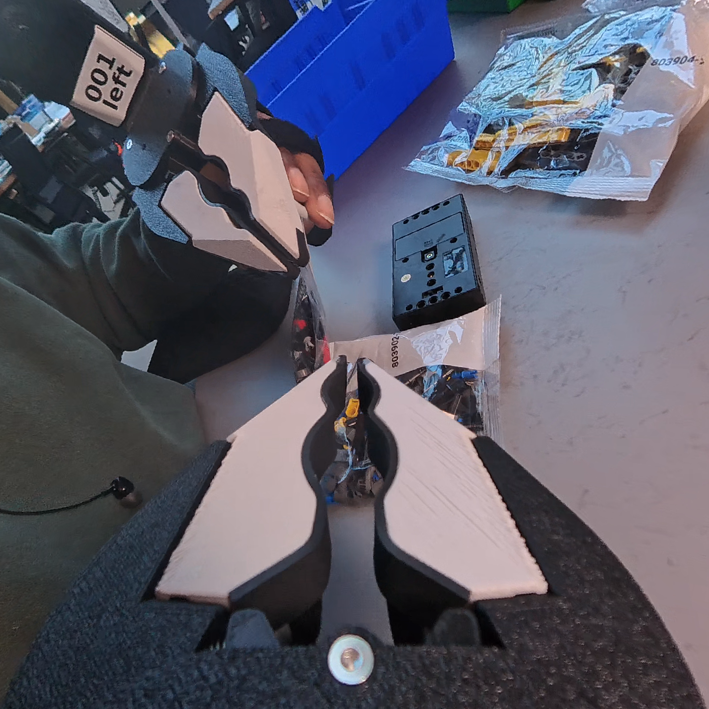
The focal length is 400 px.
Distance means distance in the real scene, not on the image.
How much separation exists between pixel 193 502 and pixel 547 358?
199mm

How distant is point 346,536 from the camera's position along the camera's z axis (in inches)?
8.29

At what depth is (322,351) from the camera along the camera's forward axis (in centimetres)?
18.0

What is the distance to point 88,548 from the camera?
20.4 centimetres

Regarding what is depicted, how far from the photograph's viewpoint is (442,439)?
94mm

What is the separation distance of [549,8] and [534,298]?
0.415 meters

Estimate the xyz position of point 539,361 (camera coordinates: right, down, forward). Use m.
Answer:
(0.101, 0.006, 0.220)

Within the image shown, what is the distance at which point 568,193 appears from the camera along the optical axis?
0.885 ft

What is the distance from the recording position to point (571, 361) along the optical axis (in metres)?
0.211

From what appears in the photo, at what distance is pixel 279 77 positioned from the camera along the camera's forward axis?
1.976 feet

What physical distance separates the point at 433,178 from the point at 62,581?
0.401 m

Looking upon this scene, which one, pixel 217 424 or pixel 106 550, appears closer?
pixel 106 550

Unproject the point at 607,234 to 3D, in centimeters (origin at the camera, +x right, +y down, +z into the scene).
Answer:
(15.2, -6.9, 25.0)

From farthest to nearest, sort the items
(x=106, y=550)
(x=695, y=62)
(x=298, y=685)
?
(x=695, y=62), (x=106, y=550), (x=298, y=685)

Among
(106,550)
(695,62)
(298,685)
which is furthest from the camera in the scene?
(695,62)

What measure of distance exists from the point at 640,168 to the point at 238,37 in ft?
12.287

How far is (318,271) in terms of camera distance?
398mm

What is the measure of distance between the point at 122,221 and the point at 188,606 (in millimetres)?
429

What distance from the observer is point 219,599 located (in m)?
0.058

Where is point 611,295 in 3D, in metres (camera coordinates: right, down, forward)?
(0.140, -0.030, 0.223)

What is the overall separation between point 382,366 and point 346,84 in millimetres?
348
